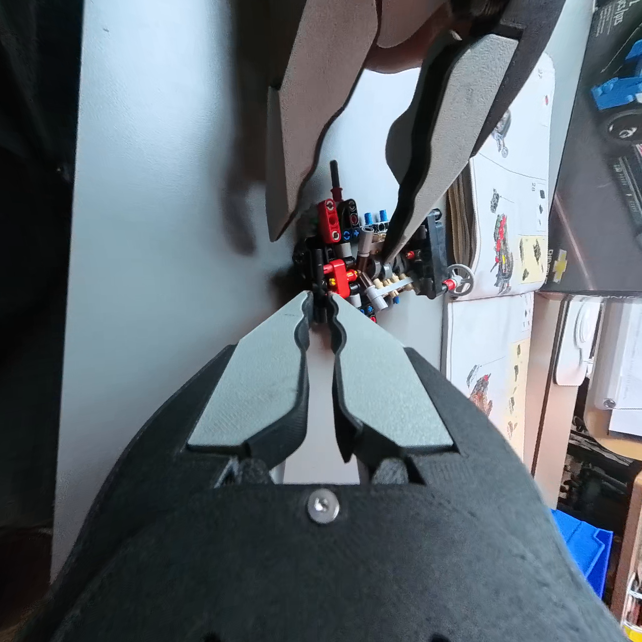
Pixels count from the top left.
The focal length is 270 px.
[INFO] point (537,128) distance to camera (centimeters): 30.9
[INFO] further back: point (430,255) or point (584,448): point (584,448)
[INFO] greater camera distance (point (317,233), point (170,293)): point (317,233)
